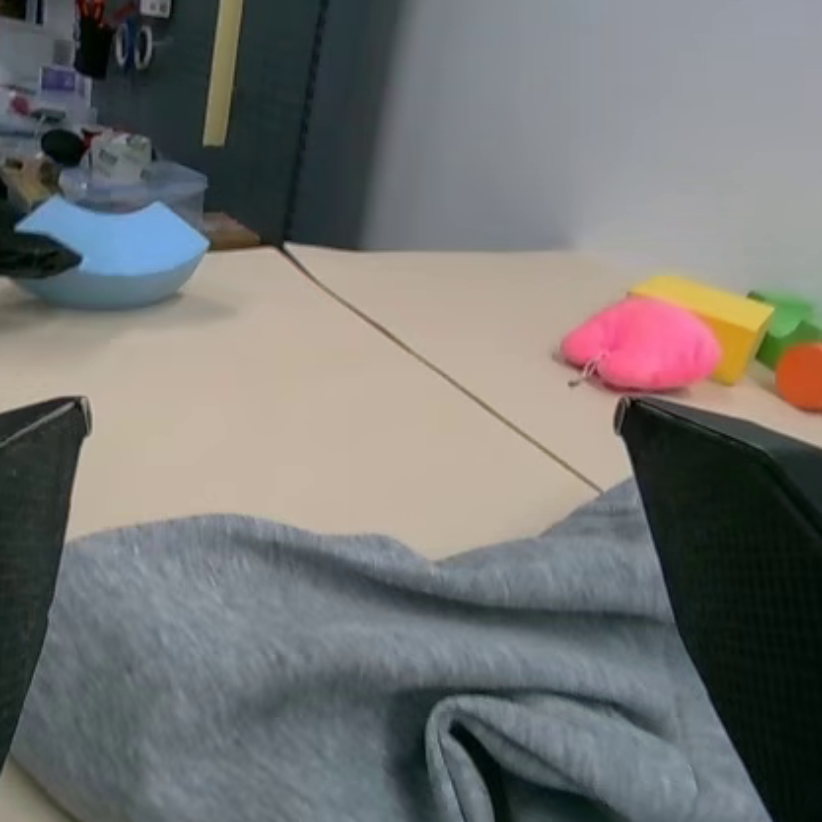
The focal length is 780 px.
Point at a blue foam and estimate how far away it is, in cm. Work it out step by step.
Pixel: (125, 249)
Endpoints: (109, 308), (114, 214)
Size in pixels = √((114 - 109)² + (308 - 214)²) = 94 px
Real size ≈ 6.5 cm
Depth = focal length · real size / size in pixels = 780 · 6.5 / 94 = 53.9 cm
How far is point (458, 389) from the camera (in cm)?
51.5
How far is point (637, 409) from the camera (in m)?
0.10
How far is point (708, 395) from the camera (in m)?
0.57
